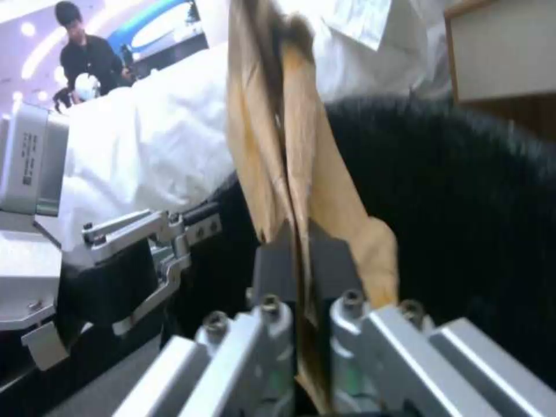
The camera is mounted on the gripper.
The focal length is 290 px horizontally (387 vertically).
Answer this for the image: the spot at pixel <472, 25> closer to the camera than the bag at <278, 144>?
Nope.
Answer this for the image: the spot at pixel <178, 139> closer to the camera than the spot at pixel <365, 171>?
Nope.
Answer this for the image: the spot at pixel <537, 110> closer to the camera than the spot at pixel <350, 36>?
Nope.
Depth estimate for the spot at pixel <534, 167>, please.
15.3 cm from the camera.
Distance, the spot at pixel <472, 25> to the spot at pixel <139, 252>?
The distance is about 72.6 cm.
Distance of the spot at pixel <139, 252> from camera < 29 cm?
Yep.
